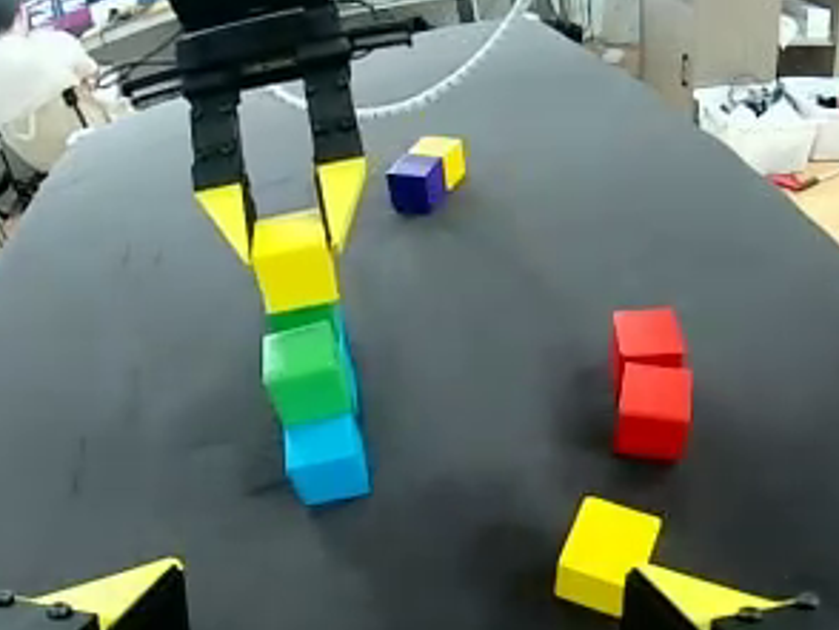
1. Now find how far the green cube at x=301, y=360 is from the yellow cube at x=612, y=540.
I get 14.0cm.
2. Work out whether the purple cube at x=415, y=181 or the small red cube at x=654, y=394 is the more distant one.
The purple cube is further.
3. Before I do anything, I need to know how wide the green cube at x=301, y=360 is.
I'd estimate 3.3cm.
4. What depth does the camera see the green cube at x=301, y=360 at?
It's 24.4cm away.
